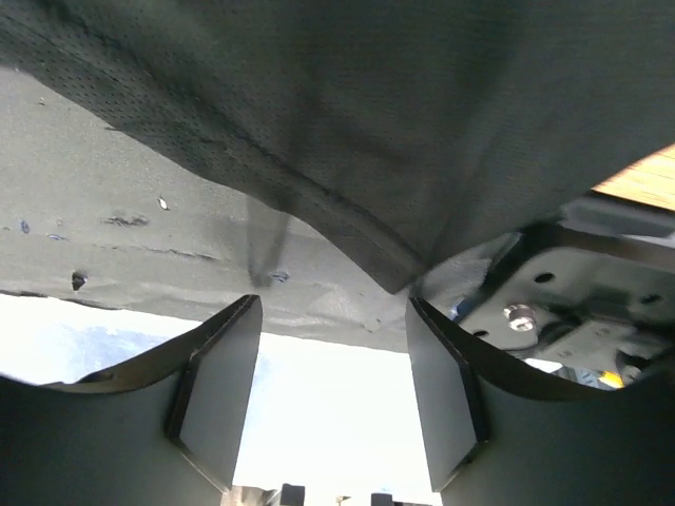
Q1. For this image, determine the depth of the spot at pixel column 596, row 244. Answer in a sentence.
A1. Its depth is about 12.2 cm.

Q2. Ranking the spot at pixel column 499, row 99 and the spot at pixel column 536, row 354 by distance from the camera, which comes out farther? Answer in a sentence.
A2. It's the spot at pixel column 536, row 354.

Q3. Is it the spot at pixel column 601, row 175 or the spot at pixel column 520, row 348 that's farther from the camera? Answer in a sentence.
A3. The spot at pixel column 520, row 348, it's more distant.

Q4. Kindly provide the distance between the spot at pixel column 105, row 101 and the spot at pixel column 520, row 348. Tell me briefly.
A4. approx 17.0 cm

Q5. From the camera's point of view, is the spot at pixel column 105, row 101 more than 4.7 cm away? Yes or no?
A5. Yes.

